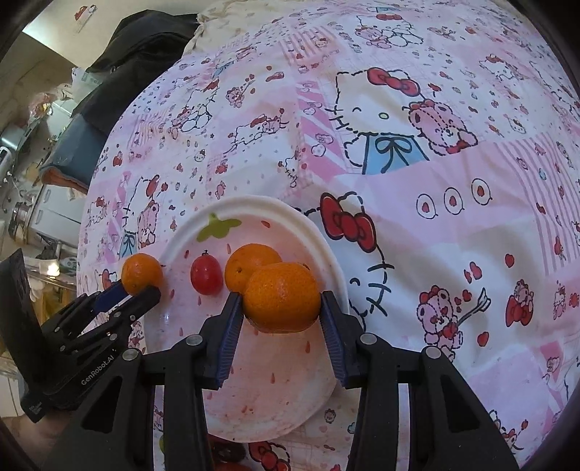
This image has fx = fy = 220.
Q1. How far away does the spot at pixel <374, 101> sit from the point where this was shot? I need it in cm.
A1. Somewhere near 16 centimetres.

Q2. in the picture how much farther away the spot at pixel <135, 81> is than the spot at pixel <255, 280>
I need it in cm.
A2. Roughly 39 centimetres farther from the camera.

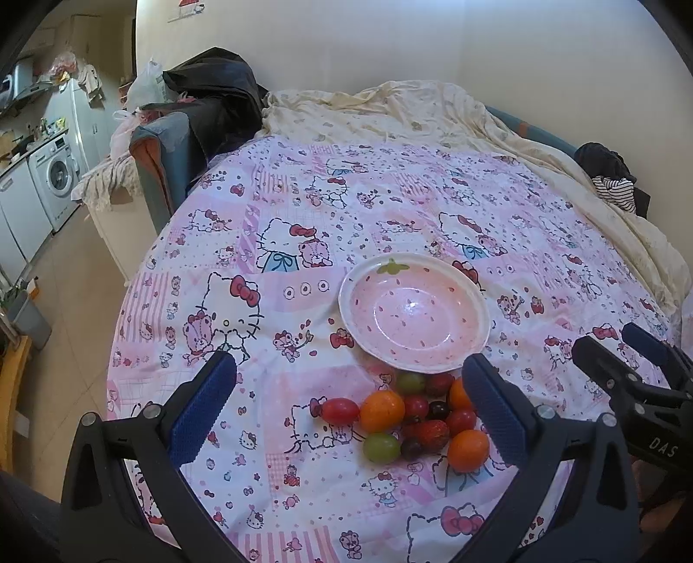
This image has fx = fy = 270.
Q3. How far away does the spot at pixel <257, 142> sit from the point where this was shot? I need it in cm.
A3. Somewhere near 61 centimetres.

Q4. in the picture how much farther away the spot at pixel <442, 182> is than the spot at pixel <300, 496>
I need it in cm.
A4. Roughly 44 centimetres farther from the camera.

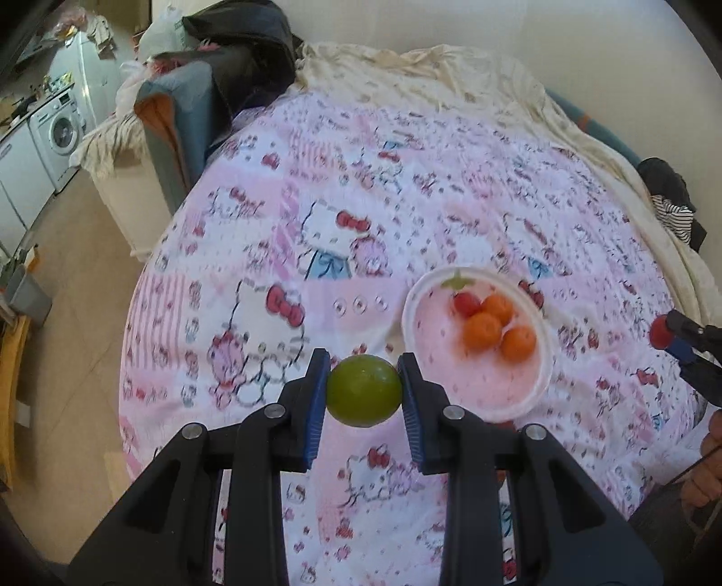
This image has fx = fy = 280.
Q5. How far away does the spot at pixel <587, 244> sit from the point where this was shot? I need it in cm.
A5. Somewhere near 43 centimetres.

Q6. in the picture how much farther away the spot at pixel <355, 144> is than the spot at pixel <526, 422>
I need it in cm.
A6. Roughly 25 centimetres farther from the camera.

